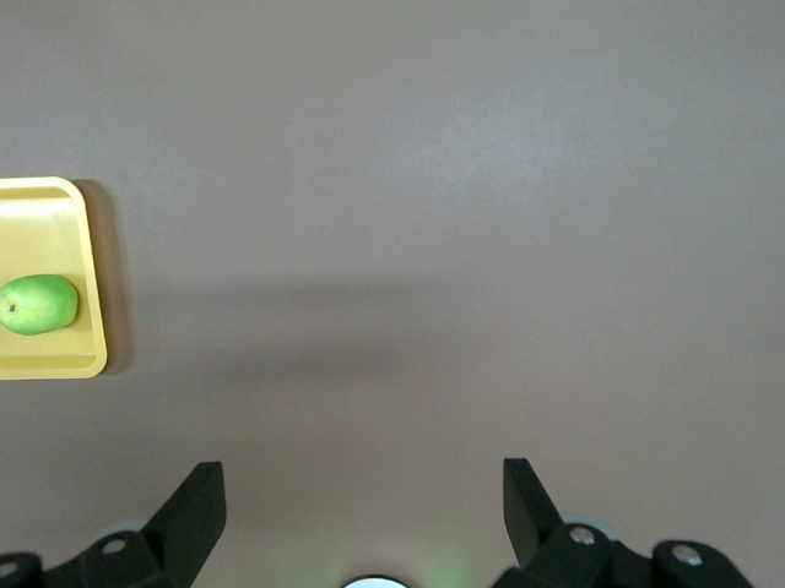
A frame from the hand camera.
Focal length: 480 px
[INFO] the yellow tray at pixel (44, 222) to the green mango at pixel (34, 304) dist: 119 millimetres
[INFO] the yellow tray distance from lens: 618 millimetres
